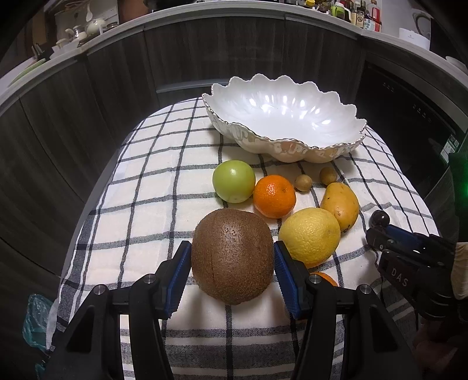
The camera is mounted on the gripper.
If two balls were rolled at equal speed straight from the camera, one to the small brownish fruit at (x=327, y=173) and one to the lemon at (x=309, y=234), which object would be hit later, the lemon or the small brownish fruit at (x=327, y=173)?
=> the small brownish fruit
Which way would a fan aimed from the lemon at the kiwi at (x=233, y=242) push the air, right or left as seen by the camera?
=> left
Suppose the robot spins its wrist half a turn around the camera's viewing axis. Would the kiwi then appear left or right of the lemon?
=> right
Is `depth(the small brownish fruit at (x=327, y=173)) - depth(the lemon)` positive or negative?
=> positive
